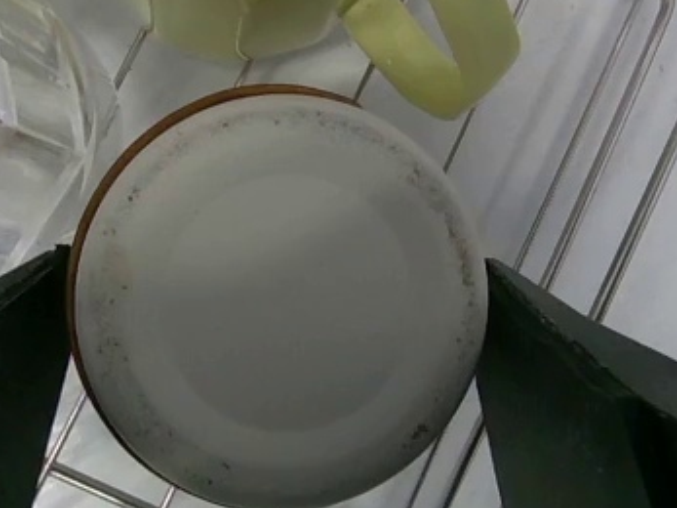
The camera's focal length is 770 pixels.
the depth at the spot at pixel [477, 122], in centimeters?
23.5 cm
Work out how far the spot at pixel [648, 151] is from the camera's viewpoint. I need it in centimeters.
24.6 cm
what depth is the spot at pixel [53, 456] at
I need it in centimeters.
21.9 cm
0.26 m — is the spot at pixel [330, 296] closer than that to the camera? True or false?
true
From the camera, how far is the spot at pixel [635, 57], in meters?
0.243 m
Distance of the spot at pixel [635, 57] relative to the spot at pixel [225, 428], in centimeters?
19.1 cm
